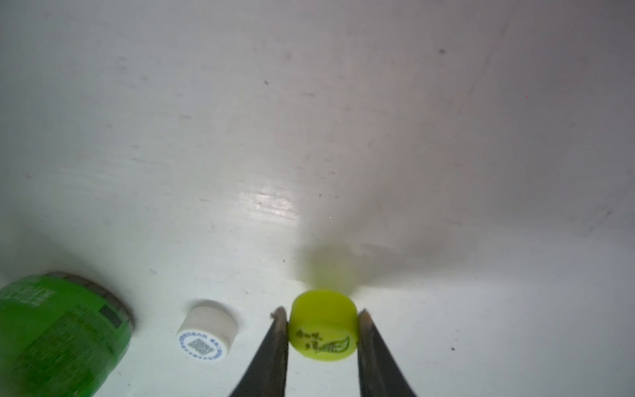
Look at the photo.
If the arm must grab whichever item is horizontally nearer the left edge of the image, which does it take, the white cap at (206, 330) or the round yellow cap at (321, 331)?
[a] the white cap [b] the round yellow cap
Answer: a
If this photo were turned upside down, would the white cap at (206, 330) show up to the right or left of the round yellow cap at (321, 331)?
[a] right [b] left
Answer: a
